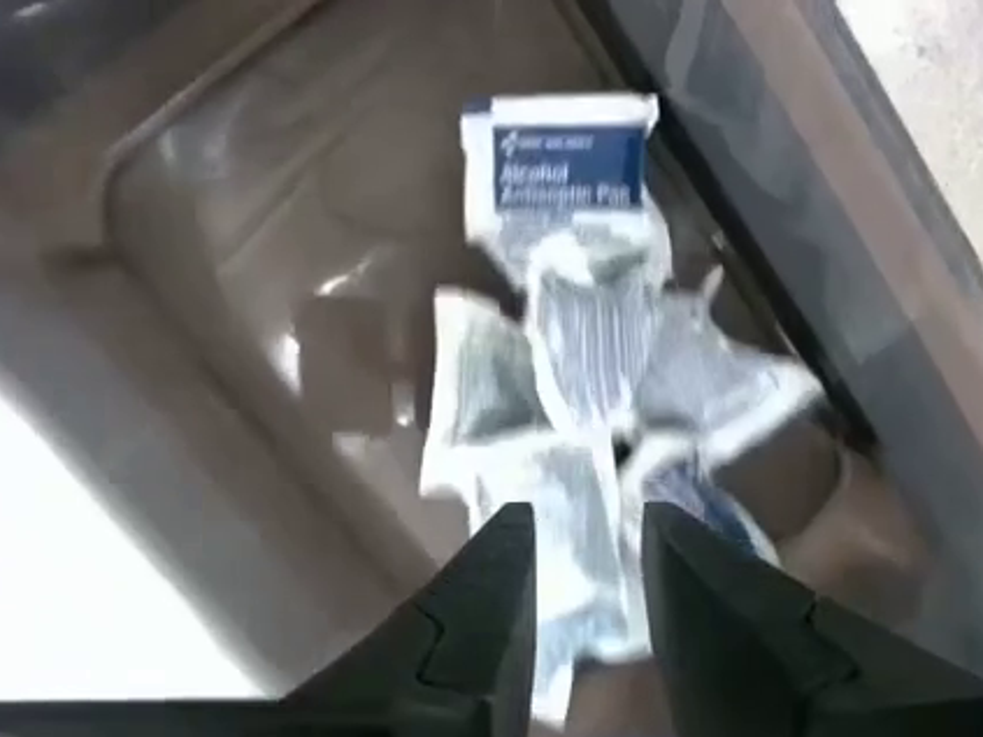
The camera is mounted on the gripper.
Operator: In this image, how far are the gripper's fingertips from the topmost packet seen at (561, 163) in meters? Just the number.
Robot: 0.098
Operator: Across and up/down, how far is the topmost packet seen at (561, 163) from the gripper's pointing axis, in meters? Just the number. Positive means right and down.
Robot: -0.003, -0.050
